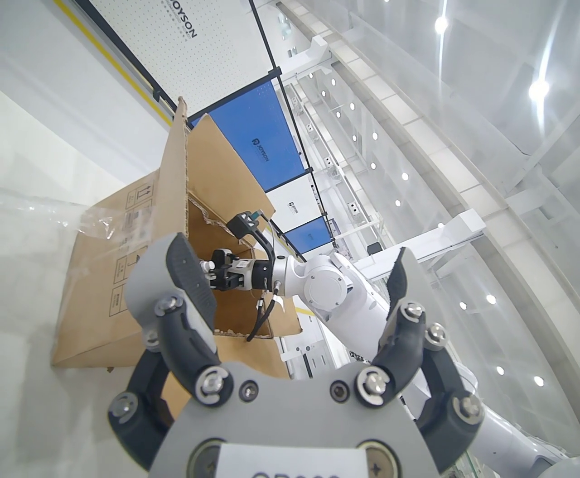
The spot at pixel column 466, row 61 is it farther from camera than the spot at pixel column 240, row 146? yes
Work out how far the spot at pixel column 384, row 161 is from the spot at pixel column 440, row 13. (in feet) 12.5 feet
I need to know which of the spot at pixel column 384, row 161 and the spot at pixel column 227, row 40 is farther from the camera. the spot at pixel column 384, row 161
